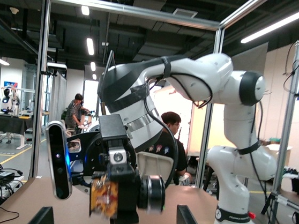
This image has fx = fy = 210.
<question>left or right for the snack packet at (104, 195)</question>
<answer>Left, no doubt.</answer>
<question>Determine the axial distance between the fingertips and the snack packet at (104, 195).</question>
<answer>8.0 centimetres or so.</answer>
